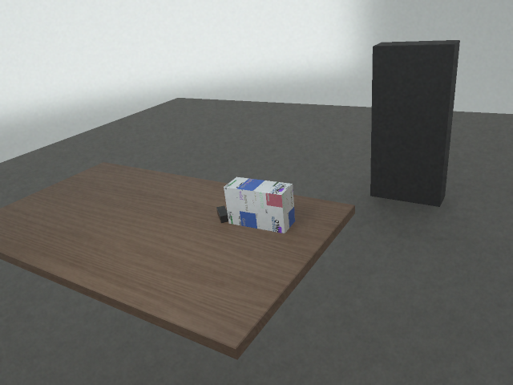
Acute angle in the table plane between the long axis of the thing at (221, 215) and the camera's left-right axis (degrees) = 75
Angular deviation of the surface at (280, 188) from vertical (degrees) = 89
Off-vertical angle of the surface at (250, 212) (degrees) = 0
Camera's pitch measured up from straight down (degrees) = 65
